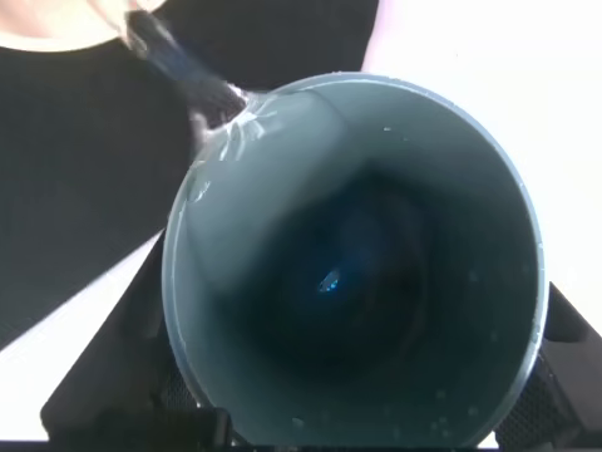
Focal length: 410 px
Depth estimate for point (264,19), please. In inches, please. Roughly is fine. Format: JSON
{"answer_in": 12}
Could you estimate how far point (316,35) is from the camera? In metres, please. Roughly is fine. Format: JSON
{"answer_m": 0.36}
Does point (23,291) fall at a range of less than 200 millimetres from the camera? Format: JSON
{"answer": false}
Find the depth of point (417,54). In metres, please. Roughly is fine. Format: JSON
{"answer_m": 0.46}
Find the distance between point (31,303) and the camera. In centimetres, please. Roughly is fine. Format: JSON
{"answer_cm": 31}
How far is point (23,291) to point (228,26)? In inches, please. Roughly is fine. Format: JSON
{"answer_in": 10}
